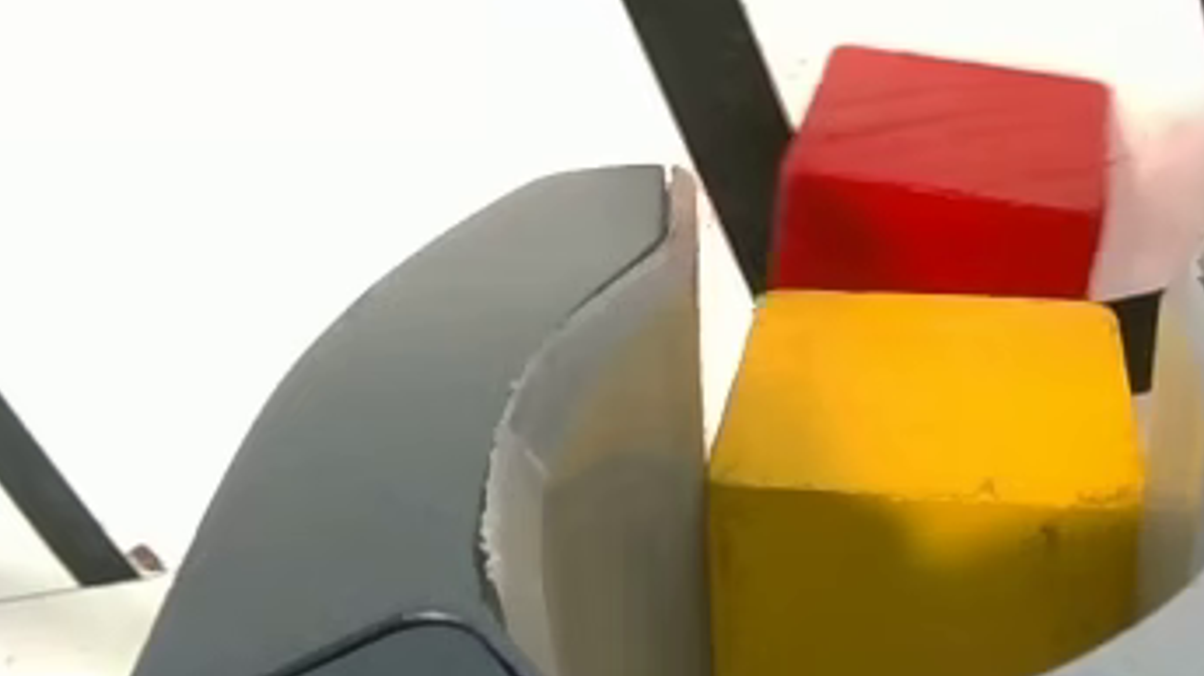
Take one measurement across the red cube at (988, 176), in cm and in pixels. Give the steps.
Physical span ≈ 4.1 cm
Endpoints: (781, 165), (1109, 183)
Apparent span = √((1109 - 781)² + (183 - 165)²) = 328 px
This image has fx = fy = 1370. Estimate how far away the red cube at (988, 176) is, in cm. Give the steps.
Distance from the camera = focal length × physical span / apparent span = 1370 × 4.1 / 328 = 17.1 cm
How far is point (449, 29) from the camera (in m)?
0.22
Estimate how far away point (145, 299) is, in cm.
26.6
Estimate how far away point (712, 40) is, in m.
0.21
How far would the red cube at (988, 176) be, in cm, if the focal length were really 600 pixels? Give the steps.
Distance from the camera = focal length × physical span / apparent span = 600 × 4.1 / 328 = 7.5 cm
